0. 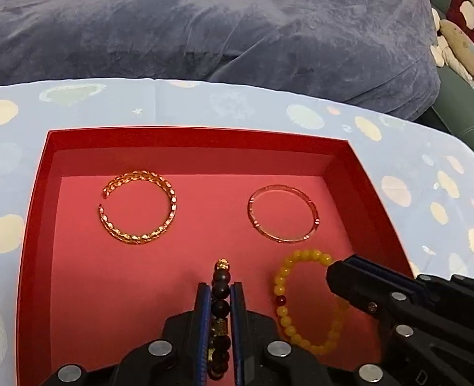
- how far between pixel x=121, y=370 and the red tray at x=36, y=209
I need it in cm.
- 12.1 cm
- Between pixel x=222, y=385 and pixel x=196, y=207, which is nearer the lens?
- pixel x=222, y=385
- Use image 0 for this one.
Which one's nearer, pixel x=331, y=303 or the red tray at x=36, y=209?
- the red tray at x=36, y=209
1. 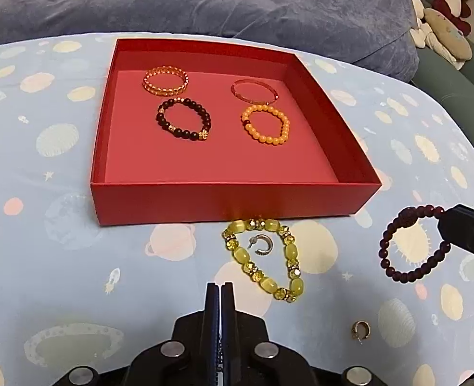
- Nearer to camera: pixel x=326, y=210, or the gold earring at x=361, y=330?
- the gold earring at x=361, y=330
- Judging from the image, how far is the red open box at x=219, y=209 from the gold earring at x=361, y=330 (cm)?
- 15.7 cm
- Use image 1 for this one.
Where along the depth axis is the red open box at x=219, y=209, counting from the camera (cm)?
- 22.5 cm
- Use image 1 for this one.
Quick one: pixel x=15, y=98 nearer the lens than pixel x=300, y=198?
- no
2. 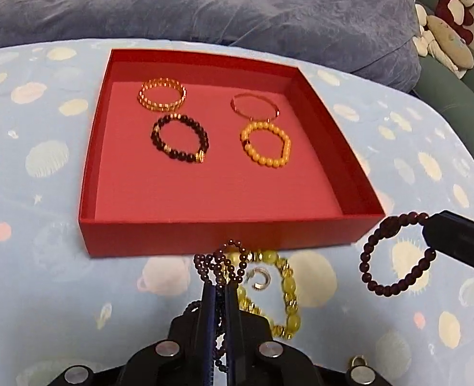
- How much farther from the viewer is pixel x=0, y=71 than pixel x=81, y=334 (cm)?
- 13.8 cm
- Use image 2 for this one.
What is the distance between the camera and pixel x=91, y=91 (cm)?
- 31.2 cm
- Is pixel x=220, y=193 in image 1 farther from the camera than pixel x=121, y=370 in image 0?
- yes
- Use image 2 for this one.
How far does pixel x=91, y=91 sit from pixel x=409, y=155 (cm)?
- 47.1 cm
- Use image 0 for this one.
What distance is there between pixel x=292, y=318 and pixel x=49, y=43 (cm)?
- 72.8 cm
